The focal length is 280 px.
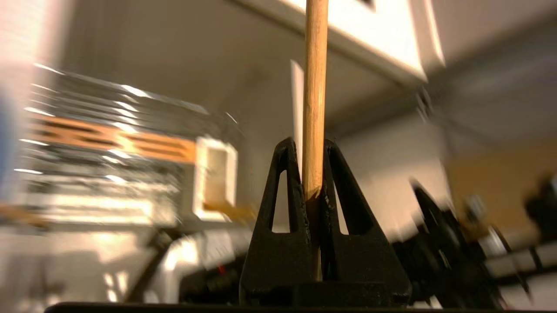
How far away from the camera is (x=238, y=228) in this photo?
25.91 inches
